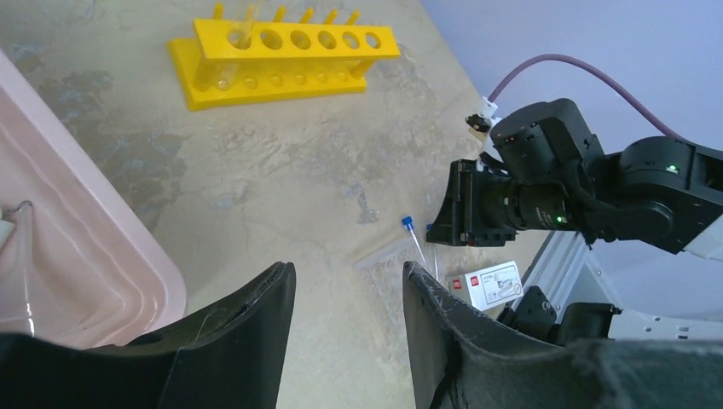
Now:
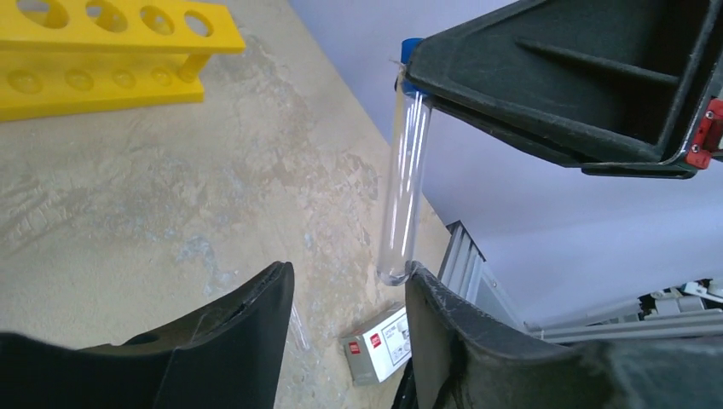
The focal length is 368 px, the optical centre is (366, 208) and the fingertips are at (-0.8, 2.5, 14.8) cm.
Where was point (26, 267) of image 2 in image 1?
[270, 185]
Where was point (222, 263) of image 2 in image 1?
[369, 204]
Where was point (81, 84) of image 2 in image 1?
[300, 81]
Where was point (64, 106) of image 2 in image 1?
[291, 94]
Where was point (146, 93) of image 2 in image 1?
[331, 86]
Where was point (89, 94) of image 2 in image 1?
[303, 86]
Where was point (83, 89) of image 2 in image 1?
[301, 84]
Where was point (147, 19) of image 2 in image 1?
[346, 39]
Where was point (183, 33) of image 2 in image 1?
[364, 47]
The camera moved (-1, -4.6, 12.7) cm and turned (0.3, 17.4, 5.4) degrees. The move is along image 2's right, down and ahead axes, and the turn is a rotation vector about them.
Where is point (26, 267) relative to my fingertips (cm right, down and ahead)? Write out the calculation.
In image 1: (270, 185)
Lens distortion: small
Corrected for the turn = (270, 185) rotated by (-0.3, -17.4, -5.4) degrees = (134, 200)
Parallax in x = 134 - 26 = 108 px
Pixels from centre = 134 - 366 = -232 px
Depth = (focal length * move right - pixels from centre * move ahead) / parallax = (368 * (-1) - (-232) * 12.7) / 108 = (-368 - (-2946.4)) / 108 = 2578.4 / 108 = 23.9 cm
Right of the camera ~ -22.5 cm
Down from the camera ~ 3.9 cm
From the fingertips = (right, down, depth) - fingertips = (-22.5, 3.9, 23.9) - (-0.8, 2.5, 14.8) = (-21.7, 1.4, 9.1) cm
Between the fingers? no
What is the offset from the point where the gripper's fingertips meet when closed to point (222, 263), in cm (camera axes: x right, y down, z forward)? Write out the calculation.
In image 1: (369, 204)
Lens distortion: small
Corrected for the turn = (369, 204) rotated by (-0.3, -17.4, -5.4) degrees = (254, 211)
Parallax in y = 211 - 263 = -52 px
Pixels from centre = 211 - 208 = 3 px
Depth = (focal length * move down - pixels from centre * move ahead) / parallax = (368 * (-4.6) - 3 * 12.7) / (-52) = (-1692.8 - 38.1) / (-52) = -1730.9 / (-52) = 33.3 cm
Right of the camera ~ -13.2 cm
Down from the camera ~ 5.1 cm
From the fingertips = (right, down, depth) - fingertips = (-13.2, 5.1, 33.3) - (-0.8, 2.5, 14.8) = (-12.4, 2.6, 18.5) cm
Between the fingers? no
